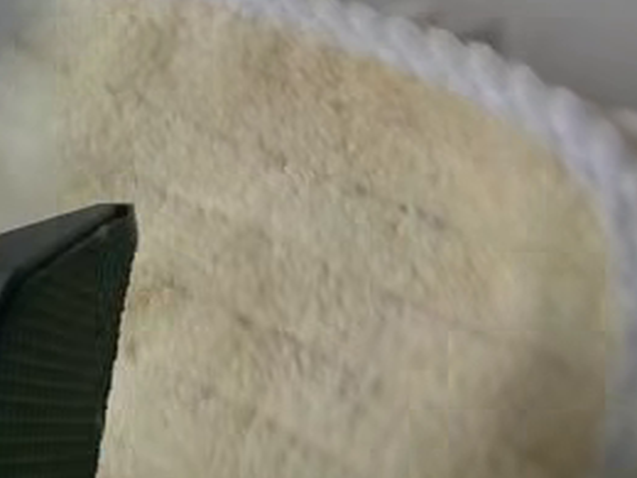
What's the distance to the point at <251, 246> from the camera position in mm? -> 155 mm
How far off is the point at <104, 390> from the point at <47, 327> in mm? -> 18 mm
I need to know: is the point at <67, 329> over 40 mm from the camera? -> yes
